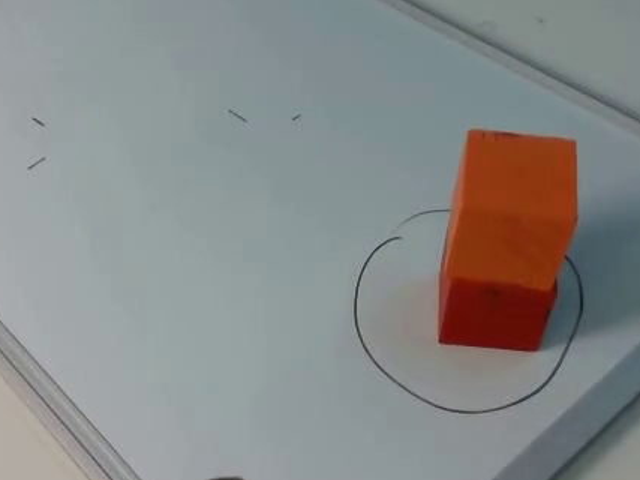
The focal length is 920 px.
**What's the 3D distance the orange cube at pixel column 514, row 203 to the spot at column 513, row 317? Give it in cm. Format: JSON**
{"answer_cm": 7.3}

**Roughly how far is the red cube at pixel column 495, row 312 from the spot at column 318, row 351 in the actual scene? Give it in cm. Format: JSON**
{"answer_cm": 9.2}

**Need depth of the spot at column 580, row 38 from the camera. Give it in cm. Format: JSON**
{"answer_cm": 67.3}

